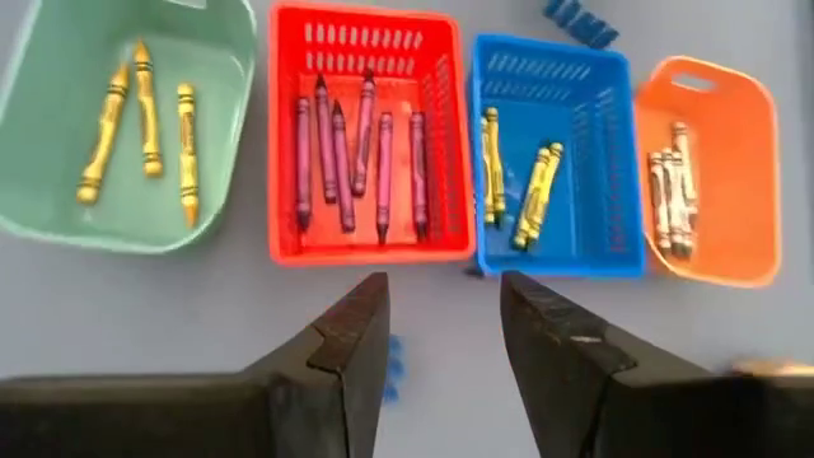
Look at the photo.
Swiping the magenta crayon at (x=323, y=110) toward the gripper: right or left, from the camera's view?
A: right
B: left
A: right
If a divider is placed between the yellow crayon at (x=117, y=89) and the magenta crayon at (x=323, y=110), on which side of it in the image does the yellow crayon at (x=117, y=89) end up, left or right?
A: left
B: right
A: left
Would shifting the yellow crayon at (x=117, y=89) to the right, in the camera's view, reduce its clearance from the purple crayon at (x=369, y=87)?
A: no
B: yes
B: yes
